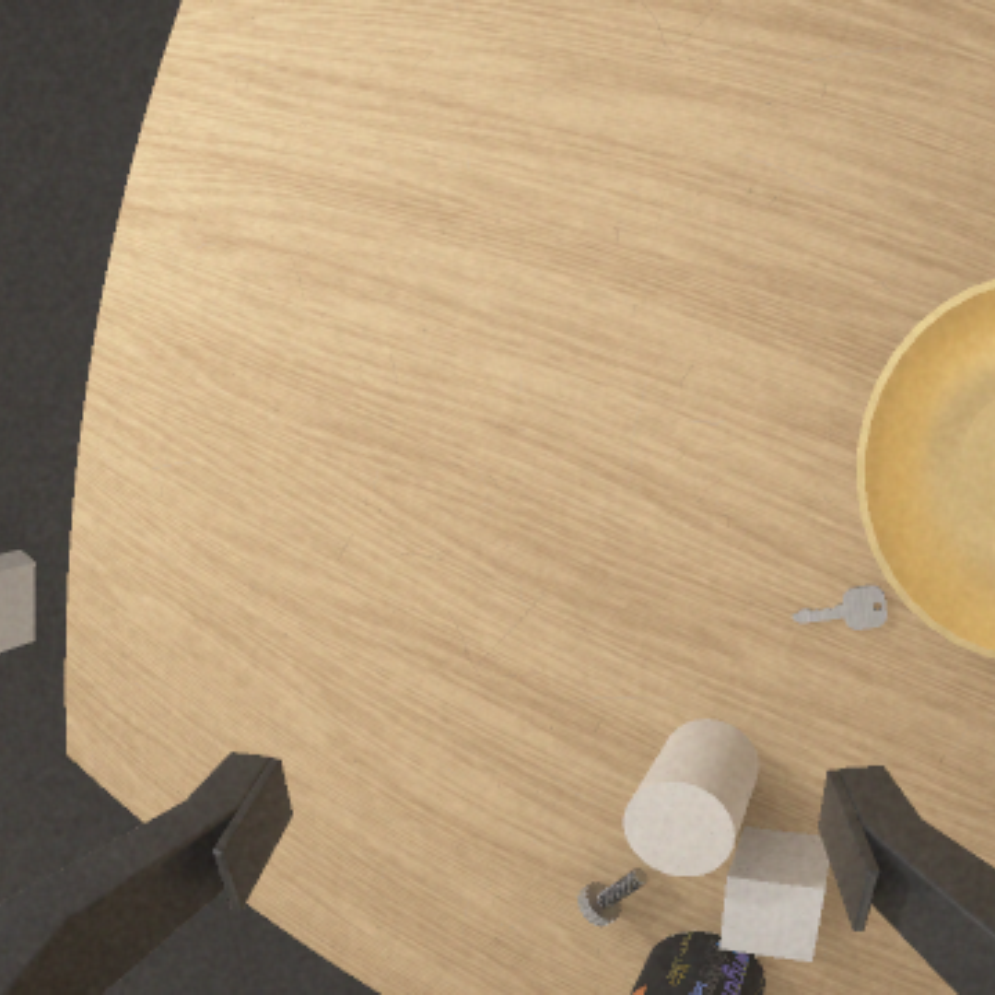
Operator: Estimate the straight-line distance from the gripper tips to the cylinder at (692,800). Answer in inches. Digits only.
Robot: 7.4
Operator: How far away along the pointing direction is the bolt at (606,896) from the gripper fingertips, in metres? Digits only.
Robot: 0.196
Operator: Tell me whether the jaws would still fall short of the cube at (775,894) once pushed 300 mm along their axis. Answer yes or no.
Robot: no
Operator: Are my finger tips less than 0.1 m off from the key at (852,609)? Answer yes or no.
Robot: no
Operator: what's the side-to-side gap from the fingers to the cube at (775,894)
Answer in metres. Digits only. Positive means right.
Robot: +0.084
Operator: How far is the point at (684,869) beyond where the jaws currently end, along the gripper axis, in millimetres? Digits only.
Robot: 143
